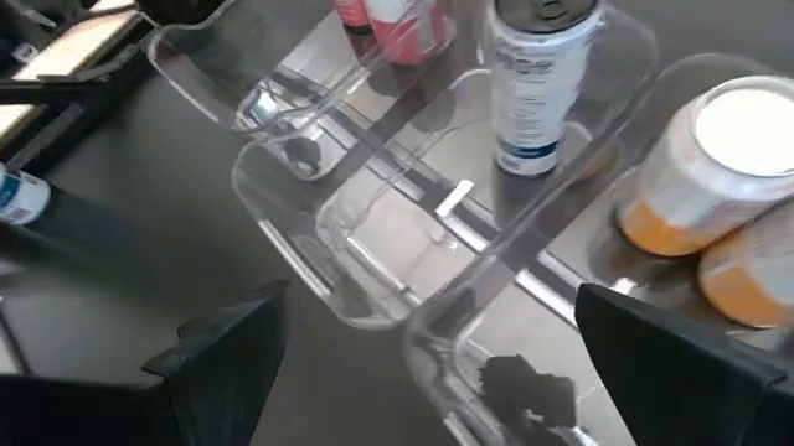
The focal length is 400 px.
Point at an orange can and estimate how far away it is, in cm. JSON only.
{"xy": [715, 174], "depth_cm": 19.4}
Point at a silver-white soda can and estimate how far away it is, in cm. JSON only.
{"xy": [541, 30], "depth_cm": 19.9}
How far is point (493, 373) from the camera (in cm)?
29.7
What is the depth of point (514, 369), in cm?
29.4
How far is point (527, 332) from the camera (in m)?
0.301
